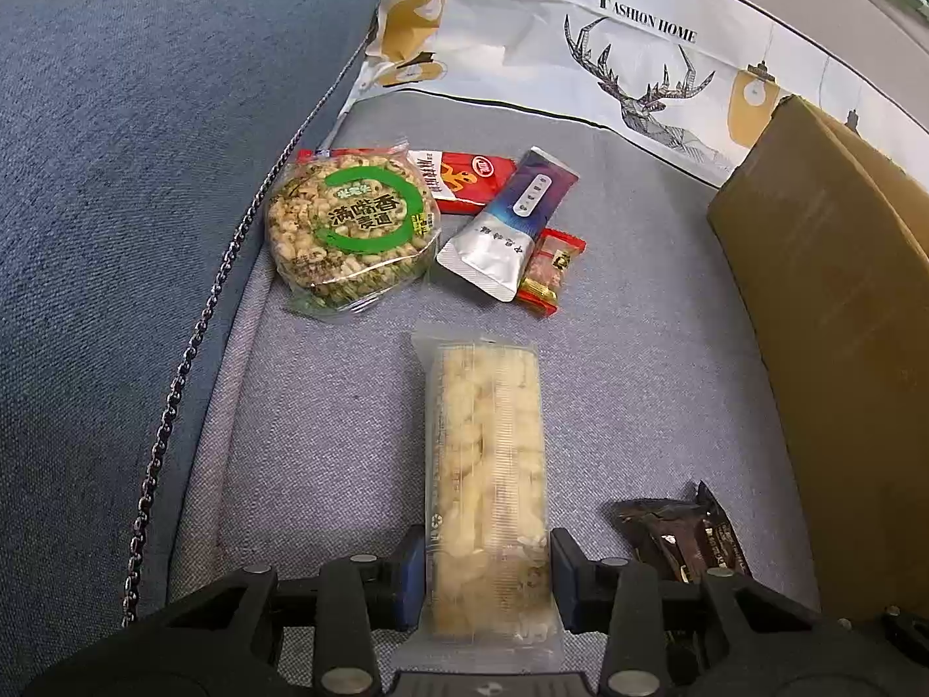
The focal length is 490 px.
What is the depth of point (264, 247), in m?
0.211
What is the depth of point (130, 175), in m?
0.086
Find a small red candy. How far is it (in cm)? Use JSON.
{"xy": [551, 272], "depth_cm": 23.8}
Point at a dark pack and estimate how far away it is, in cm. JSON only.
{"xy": [685, 541], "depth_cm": 17.8}
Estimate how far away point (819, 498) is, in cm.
21.7
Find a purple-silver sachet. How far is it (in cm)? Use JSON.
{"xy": [511, 232], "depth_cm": 23.7}
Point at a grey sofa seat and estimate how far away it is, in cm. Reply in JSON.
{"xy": [652, 390], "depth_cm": 23.2}
